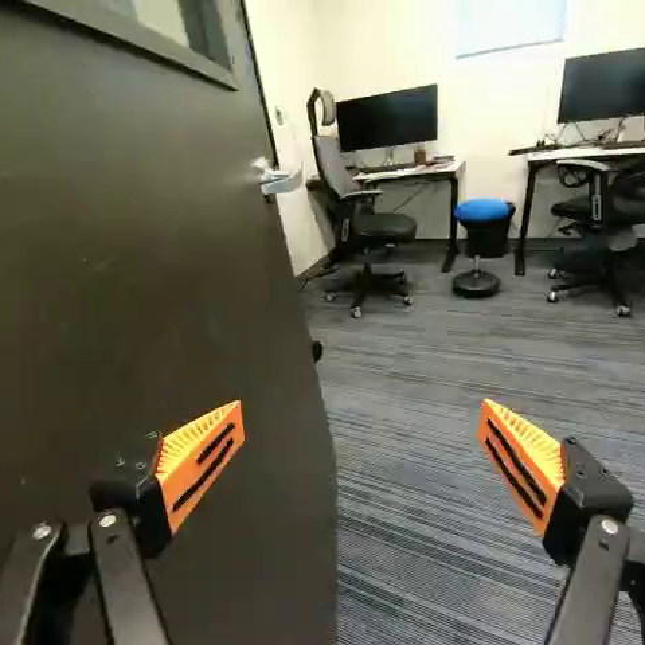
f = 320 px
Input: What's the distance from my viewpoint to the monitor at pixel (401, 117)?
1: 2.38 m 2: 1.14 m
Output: 1: 2.38 m
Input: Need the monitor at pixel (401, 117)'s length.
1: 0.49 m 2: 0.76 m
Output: 2: 0.76 m
